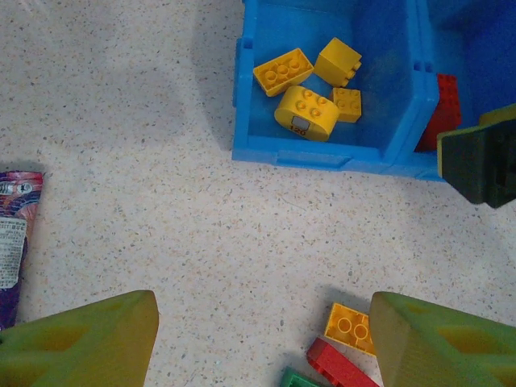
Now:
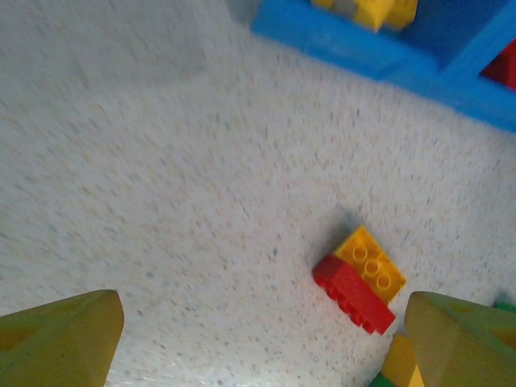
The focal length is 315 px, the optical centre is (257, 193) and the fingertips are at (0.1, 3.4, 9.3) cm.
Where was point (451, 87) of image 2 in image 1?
[396, 165]
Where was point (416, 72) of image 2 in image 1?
[362, 161]
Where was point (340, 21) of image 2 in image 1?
[297, 140]
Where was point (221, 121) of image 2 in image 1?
[223, 225]
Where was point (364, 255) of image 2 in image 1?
[349, 326]
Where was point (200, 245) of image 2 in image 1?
[219, 325]
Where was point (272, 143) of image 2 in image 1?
[266, 234]
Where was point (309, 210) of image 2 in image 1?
[305, 283]
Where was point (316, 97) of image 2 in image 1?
[295, 191]
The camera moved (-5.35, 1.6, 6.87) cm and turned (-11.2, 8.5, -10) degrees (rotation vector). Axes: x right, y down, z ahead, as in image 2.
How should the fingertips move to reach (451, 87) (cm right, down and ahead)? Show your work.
Same point in image 1: (396, 165)
Lens distortion: small
Without the rotation = (396, 165) rotated by (11.2, -8.5, 10) degrees = (354, 125)
Disparity in x = 354 - 451 = -97 px
Pixels from centre = 354 - 257 = 97 px
Depth = (focal length * move right - pixels from centre * move ahead) / disparity = (315 * (-5.35) - 97 * 6.87) / (-97) = (-1685.25 - 666.39) / (-97) = -2351.64 / (-97) = 24.2 cm
Right of the camera: about 15.0 cm
Down from the camera: about -8.3 cm
From the fingertips = (right, down, depth) - fingertips = (15.0, -8.3, 24.2) - (0.1, 3.4, 9.3) = (14.9, -11.7, 14.9) cm
Is that point where the fingertips would close? no
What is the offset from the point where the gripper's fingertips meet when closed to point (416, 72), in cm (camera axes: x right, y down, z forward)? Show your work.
Same point in image 1: (362, 161)
Lens distortion: small
Without the rotation = (362, 161) rotated by (11.2, -8.5, 10) degrees = (324, 114)
Disparity in x = 324 - 416 = -92 px
Pixels from centre = 324 - 257 = 67 px
Depth = (focal length * move right - pixels from centre * move ahead) / disparity = (315 * (-5.35) - 67 * 6.87) / (-92) = (-1685.25 - 460.29) / (-92) = -2145.54 / (-92) = 23.3 cm
Right of the camera = (x - centre x) * depth / focal length = (416 - 257) * 23.3 / 315 = 11.8 cm
Down from the camera = (y - centre y) * depth / focal length = (72 - 193) * 23.3 / 315 = -9.0 cm
From the fingertips = (right, down, depth) - fingertips = (11.8, -9.0, 23.3) - (0.1, 3.4, 9.3) = (11.7, -12.4, 14.0) cm
Is that point where the fingertips would close? no
